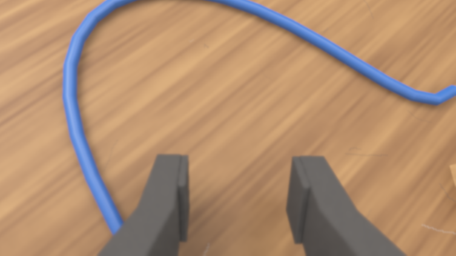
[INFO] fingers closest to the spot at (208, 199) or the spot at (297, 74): spot at (208, 199)
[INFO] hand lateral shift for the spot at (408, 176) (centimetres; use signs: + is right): 7.3
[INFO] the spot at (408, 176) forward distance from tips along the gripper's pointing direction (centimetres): 2.5
